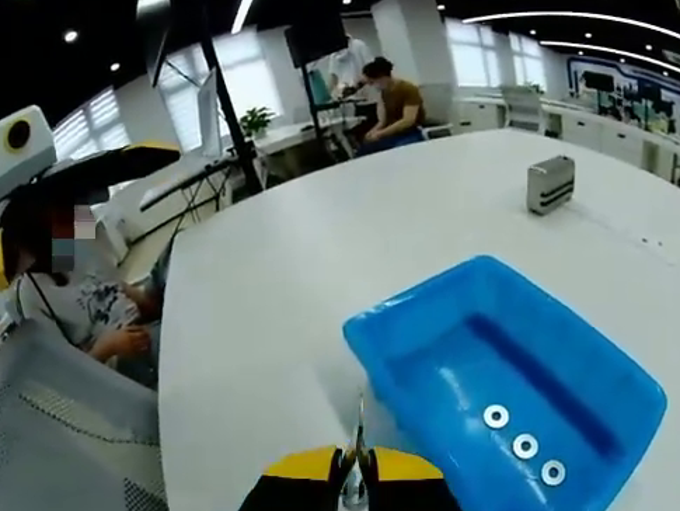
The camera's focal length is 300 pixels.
- Find the distance between the spot at x=279, y=117 and the container located at x=526, y=445.
- 4251 mm or so.
- Find the distance between the spot at x=512, y=426 and the spot at x=337, y=388.
- 122 mm or so.
- Find the distance between the spot at x=196, y=152 and the spot at x=293, y=296.
- 3985 mm or so.
- Find the distance between the spot at x=295, y=63 and the spot at x=159, y=114.
- 2559 mm or so.
